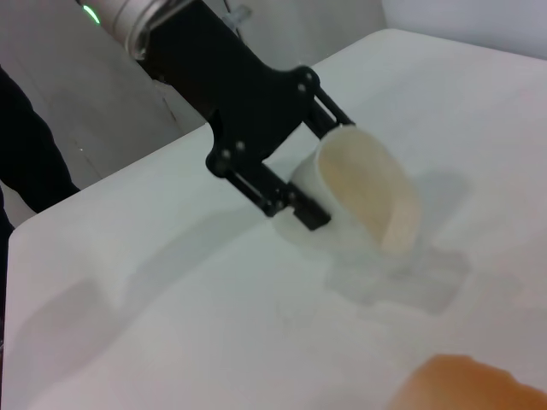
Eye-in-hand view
- How far is point (404, 112) from where the picture was taken?
- 56.2 cm
- Now determine: point (521, 316) or point (237, 211), which is farther from the camera?
- point (237, 211)
- Say the depth of point (226, 68).
- 27.3 cm
